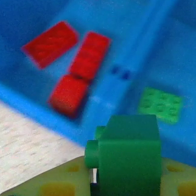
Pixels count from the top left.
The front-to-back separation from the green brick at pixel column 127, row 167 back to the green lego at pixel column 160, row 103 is 20.6 cm.
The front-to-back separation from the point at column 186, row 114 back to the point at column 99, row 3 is 5.4 cm.
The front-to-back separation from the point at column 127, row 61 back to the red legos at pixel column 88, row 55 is 10.1 cm.
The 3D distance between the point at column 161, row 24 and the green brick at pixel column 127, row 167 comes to 17.2 cm.
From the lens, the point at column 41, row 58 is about 30.5 cm away.
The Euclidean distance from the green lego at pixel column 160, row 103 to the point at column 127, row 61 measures 10.1 cm.
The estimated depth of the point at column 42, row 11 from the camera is 30.9 cm.
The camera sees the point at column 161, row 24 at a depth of 21.3 cm.
